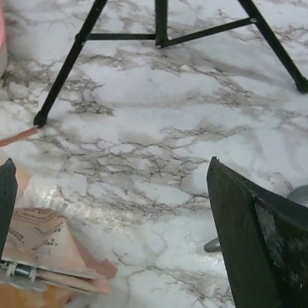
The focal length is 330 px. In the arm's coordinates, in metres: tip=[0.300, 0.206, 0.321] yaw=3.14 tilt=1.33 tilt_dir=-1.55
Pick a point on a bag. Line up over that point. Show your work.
Bag: at (40, 233)
Going straight down, the gripper lands at: (142, 250)
Error right in the picture ≈ -0.106 m
Error up in the picture ≈ 0.010 m
Picture right, in the arm's axes = (cos(yaw), sin(yaw)) = (cos(3.14), sin(3.14)) = (-1.000, 0.002)
Picture up, in the arm's axes = (-sin(yaw), cos(yaw)) = (-0.002, -1.000)
Move = error right × picture right + error up × picture up = -0.106 × (-1.000, 0.002) + 0.010 × (-0.002, -1.000) = (0.106, -0.010) m
New position = tip + move = (0.300, 0.206) + (0.106, -0.010) = (0.406, 0.196) m
Length of the move = √(0.106² + (-0.010)²) = 0.106 m
Already lined up (within 0.02 m)? 0.106 ≥ 0.02, so no
